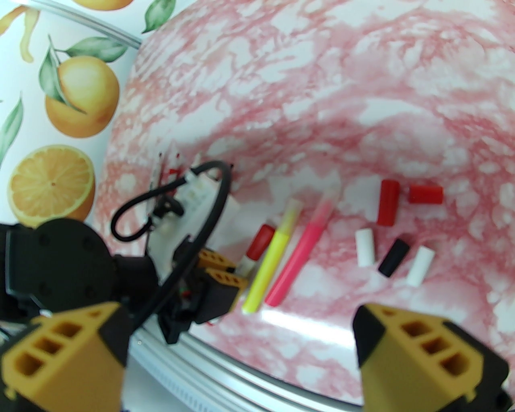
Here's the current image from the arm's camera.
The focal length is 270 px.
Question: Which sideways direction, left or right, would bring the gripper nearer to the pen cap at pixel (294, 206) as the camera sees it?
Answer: right

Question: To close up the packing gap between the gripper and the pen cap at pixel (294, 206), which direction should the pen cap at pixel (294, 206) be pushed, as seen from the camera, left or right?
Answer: left

